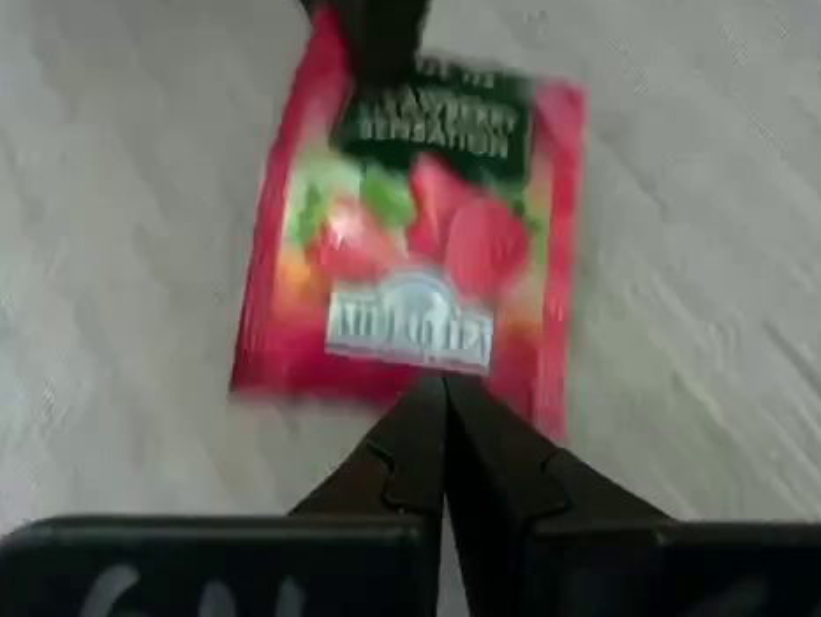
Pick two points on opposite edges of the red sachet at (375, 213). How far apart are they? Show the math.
Real size: about 6.1 cm
Edges: (262, 197), (572, 243)
Size in pixels = sqrt((572 - 262)^2 + (243 - 197)^2) = 313 px
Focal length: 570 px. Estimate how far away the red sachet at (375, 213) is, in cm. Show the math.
Depth = focal length * real size / size in pixels = 570 * 6.1 / 313 = 11.1 cm
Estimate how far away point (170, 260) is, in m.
0.114
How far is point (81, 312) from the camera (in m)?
0.108
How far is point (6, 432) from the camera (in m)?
0.099
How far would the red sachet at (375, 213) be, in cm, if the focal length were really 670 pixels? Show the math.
Depth = focal length * real size / size in pixels = 670 * 6.1 / 313 = 13.1 cm
